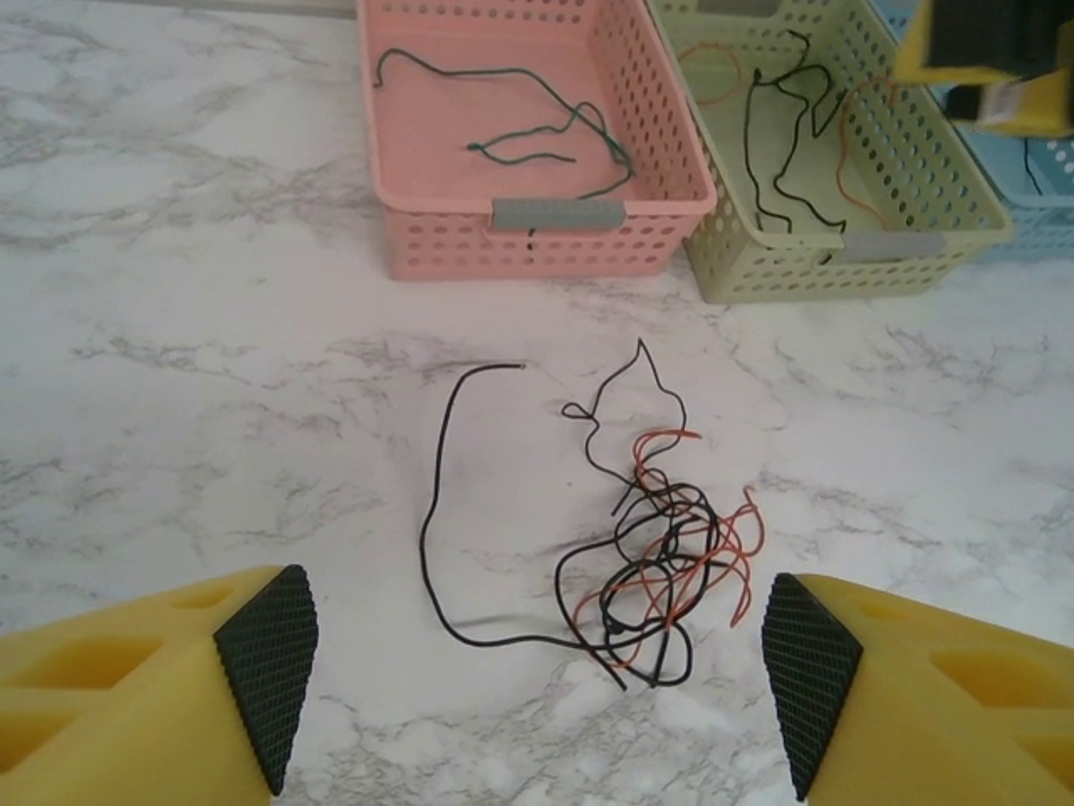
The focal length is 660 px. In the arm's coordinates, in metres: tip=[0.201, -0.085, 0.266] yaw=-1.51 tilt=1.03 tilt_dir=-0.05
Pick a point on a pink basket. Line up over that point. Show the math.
Pink basket: pixel (467, 217)
Spot straight below the gripper: (440, 716)
Offset right in the image ~ -0.012 m, ignoring height (the point only appears right of the landing spot because of the viewpoint)
Offset up in the image ~ 0.254 m
Image right, in the arm's axes = (cos(yaw), sin(yaw)) = (cos(-1.51), sin(-1.51)) = (0.061, -0.998)
Image up, in the arm's axes = (-sin(yaw), cos(yaw)) = (0.998, 0.061)
Move = offset right * image right + offset up * image up = -0.012 * (0.061, -0.998) + 0.254 * (0.998, 0.061) = (0.253, 0.027) m
New position = tip + move = (0.201, -0.085) + (0.253, 0.027) = (0.454, -0.058) m
Length of the move = sqrt(0.253**2 + 0.027**2) = 0.254 m
Lined up to begin with (within 0.02 m)? 0.254 >= 0.02, so no
